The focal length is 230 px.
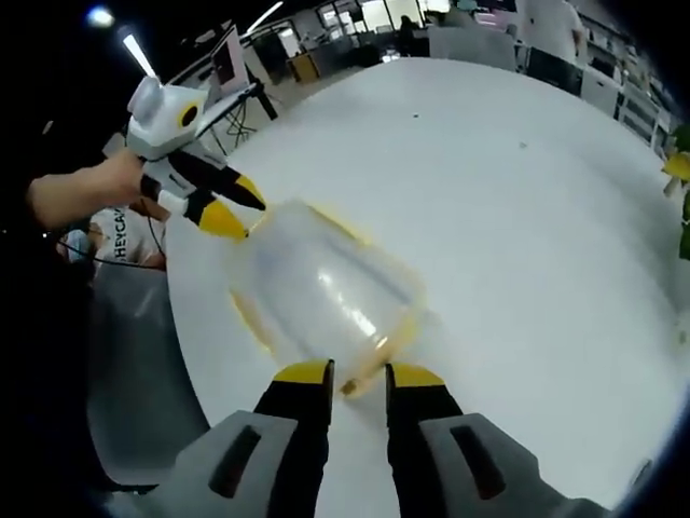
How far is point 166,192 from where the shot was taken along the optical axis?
0.469ft

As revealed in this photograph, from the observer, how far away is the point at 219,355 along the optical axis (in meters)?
0.245

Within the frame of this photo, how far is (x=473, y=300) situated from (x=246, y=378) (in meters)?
0.258

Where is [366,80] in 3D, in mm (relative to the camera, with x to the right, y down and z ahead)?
(44, -624, 598)

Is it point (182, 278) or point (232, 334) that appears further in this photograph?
point (182, 278)

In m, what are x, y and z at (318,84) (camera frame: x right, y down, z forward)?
(-0.641, -3.301, 3.257)

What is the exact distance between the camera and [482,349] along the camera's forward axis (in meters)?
0.167

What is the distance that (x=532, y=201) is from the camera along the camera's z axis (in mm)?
215

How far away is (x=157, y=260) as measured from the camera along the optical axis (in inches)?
24.19

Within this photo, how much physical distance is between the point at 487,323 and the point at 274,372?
219 millimetres

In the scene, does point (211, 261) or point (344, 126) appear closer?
point (211, 261)

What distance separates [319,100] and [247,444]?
79.0 cm

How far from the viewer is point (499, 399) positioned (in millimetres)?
139

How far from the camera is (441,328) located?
189mm

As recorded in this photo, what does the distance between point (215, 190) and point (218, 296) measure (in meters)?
0.160

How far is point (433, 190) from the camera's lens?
268 millimetres

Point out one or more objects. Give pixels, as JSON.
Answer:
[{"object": "yellow latch", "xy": [381, 346]}, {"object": "container", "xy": [323, 291]}]

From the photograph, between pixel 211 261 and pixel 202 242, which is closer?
pixel 211 261
